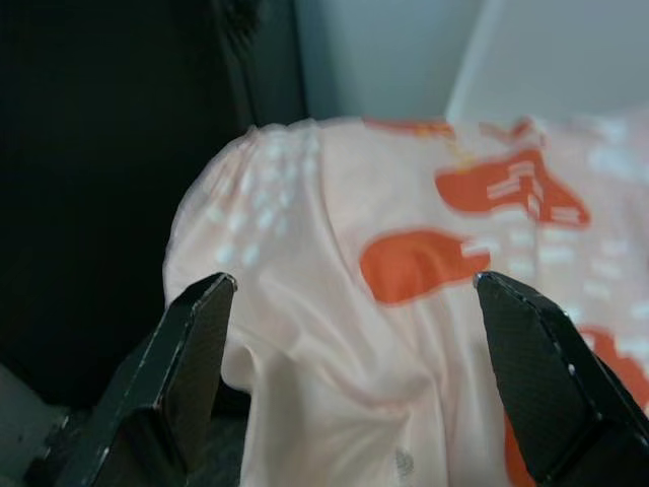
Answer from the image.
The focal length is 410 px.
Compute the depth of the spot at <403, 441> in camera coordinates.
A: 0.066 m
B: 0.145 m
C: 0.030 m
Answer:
B: 0.145 m
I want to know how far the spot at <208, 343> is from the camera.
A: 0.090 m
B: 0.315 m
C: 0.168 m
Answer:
A: 0.090 m
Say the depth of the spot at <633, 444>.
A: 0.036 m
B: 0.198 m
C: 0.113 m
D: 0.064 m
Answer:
D: 0.064 m
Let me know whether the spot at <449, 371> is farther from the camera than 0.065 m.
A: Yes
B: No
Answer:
A: Yes
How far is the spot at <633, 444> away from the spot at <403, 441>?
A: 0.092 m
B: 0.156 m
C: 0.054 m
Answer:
A: 0.092 m
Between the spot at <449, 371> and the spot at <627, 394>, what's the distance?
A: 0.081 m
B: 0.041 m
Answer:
A: 0.081 m
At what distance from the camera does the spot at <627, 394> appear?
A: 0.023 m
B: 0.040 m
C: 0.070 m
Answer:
C: 0.070 m
